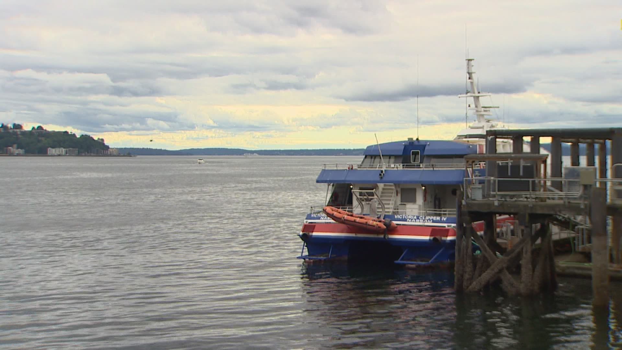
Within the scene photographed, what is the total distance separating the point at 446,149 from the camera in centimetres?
3475

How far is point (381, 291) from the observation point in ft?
90.5

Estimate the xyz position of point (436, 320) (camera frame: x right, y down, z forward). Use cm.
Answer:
(436, 503, 2328)

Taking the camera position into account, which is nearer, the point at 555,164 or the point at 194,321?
the point at 194,321

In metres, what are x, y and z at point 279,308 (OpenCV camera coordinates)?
(-1.18, 5.03, 25.28)

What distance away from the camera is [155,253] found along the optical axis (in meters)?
38.5

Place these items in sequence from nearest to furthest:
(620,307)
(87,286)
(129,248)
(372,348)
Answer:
(372,348) < (620,307) < (87,286) < (129,248)

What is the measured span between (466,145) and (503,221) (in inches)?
202

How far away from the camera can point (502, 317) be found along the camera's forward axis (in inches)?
910

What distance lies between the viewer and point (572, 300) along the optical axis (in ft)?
82.8

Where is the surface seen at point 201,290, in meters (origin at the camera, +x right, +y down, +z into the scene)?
(-4.62, 4.86, 28.23)

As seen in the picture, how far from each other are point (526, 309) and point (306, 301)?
8.23 meters

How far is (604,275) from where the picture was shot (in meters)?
21.6

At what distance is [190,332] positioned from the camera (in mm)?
22094

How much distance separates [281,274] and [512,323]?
1233 cm

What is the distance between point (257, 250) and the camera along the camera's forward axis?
129 ft

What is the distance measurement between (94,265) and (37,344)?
1360cm

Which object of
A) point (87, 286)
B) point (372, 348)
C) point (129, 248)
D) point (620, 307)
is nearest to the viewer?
point (372, 348)

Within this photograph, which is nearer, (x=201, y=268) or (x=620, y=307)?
(x=620, y=307)

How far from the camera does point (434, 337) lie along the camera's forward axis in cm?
2136

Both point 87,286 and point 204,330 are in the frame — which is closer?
point 204,330

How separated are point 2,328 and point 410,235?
16925 millimetres

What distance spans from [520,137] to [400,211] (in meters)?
6.95
